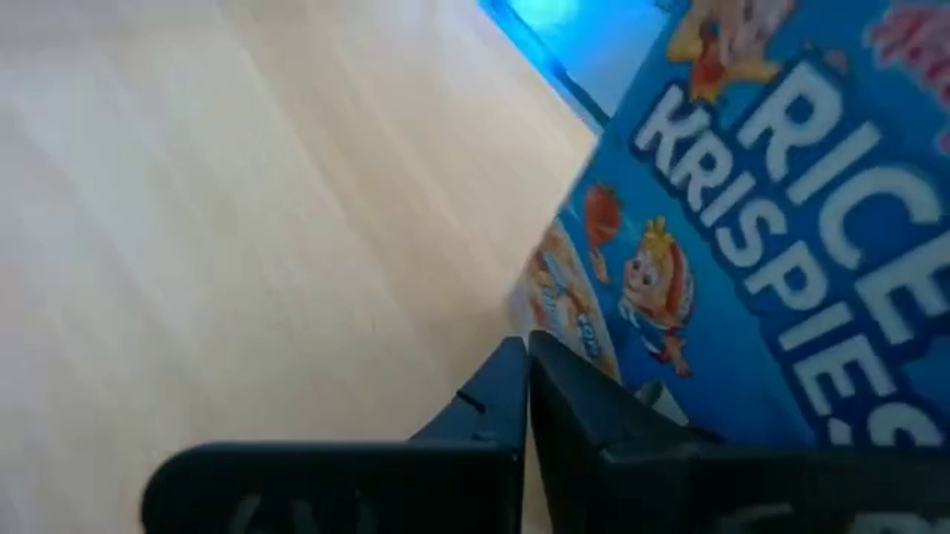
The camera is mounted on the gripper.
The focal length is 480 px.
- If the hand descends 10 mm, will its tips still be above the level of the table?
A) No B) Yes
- B
